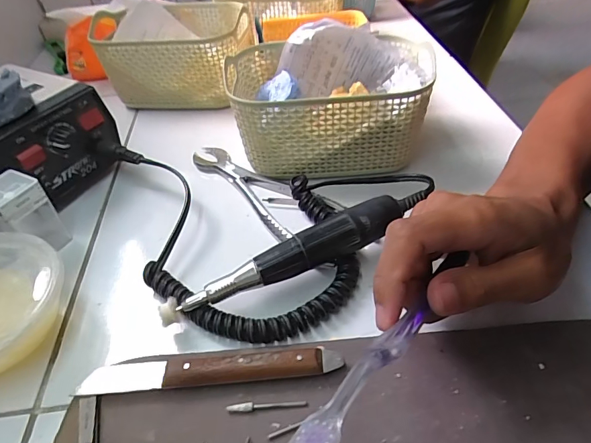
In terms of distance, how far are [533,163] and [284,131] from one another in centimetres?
18.5

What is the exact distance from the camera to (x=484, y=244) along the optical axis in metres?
0.20

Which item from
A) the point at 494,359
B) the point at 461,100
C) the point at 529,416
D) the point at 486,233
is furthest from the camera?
the point at 461,100

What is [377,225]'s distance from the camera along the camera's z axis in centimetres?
27.7

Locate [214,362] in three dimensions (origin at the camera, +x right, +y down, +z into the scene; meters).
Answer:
(-0.047, 0.081, 0.238)

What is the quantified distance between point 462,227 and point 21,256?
27.9 cm

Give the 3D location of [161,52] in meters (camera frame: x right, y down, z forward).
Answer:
(-0.138, -0.174, 0.425)

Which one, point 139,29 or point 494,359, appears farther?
point 139,29

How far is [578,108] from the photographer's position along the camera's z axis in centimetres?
33.0

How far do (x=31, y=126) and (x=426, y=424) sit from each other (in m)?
0.35

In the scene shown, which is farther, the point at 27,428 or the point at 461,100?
the point at 461,100

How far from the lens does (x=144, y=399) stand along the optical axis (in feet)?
0.77

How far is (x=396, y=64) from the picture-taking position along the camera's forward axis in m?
0.38

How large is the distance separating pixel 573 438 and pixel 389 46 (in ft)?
1.07

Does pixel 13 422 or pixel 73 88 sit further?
pixel 73 88

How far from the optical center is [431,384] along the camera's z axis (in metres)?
0.23

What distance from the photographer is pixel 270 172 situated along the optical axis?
0.36m

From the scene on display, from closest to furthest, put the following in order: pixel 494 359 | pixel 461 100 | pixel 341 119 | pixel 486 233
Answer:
1. pixel 486 233
2. pixel 494 359
3. pixel 341 119
4. pixel 461 100

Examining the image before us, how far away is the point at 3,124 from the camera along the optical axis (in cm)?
31.1

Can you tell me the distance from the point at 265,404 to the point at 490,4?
1.02 metres

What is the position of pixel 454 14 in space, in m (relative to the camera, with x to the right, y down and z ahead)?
(0.356, -0.464, 0.923)

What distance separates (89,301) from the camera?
0.959 feet

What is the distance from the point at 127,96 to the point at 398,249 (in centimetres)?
40.8
